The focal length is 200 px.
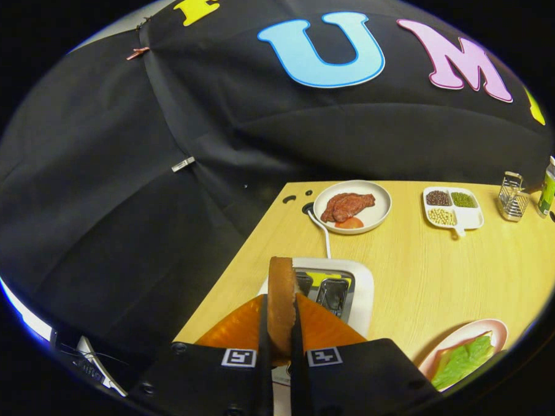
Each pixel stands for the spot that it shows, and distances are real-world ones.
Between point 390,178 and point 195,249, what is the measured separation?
0.745 metres

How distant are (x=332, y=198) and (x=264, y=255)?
0.793 ft

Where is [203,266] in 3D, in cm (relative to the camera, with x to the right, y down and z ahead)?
(-29.6, 26.1, 72.8)

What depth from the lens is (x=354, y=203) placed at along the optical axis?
46.0cm

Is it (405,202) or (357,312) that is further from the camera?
(405,202)

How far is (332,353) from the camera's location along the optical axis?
6.0 centimetres

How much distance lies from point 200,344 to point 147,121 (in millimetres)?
807

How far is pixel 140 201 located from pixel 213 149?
343mm

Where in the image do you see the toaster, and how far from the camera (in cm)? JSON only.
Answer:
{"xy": [341, 291], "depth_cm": 16.1}

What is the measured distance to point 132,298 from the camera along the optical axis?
0.473m

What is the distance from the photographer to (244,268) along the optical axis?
43.7 centimetres

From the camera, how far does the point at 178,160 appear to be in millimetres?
682

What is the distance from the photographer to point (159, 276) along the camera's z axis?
0.580 m

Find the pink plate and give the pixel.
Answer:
(489,328)

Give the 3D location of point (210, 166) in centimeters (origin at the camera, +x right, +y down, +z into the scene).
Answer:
(-26.6, -19.0, 74.8)

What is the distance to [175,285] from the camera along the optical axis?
619 mm

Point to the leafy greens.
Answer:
[463,359]

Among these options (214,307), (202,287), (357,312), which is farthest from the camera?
(202,287)

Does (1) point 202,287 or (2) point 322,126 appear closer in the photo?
(2) point 322,126

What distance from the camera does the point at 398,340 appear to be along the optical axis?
19.4cm
